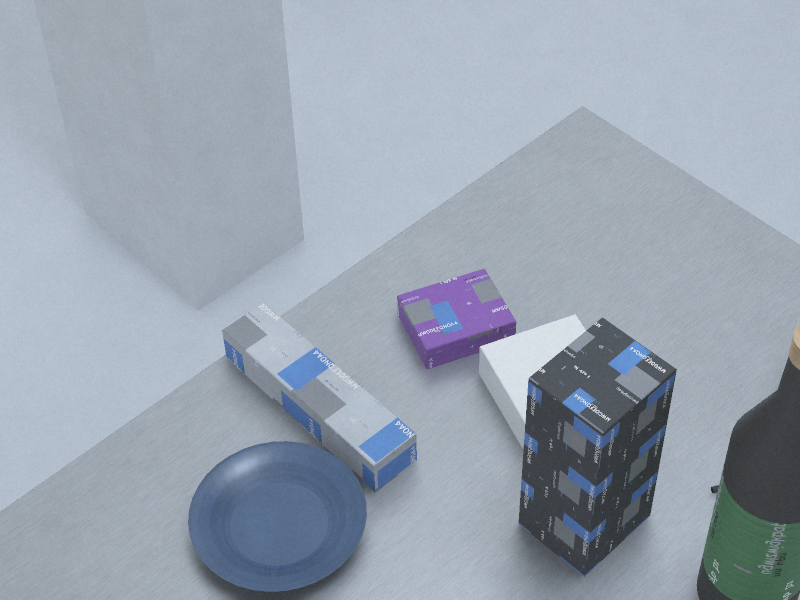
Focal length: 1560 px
(1) How far away from the viewer does the surface at (x=214, y=437) sit?
Solution: Approximately 1.31 meters.
(2) How far away from the viewer does the plate at (x=277, y=516) sit?
Solution: Approximately 1.25 meters.
(3) How far away from the viewer does the box at (x=455, y=317) sit?
Solution: Approximately 1.35 meters.
(4) How far away from the viewer does the surface at (x=677, y=404) sit?
Solution: Approximately 1.32 meters.
(5) How far away from the viewer does the surface at (x=646, y=268) sit?
Solution: Approximately 1.42 meters.
(6) How far away from the viewer does the surface at (x=342, y=104) sit?
Solution: Approximately 2.97 meters.
(7) I'd like the distance from the camera to the surface at (x=280, y=385).
Solution: Approximately 1.30 meters.
(8) From the camera, how far is the surface at (x=365, y=517)?
Solution: Approximately 1.23 meters.
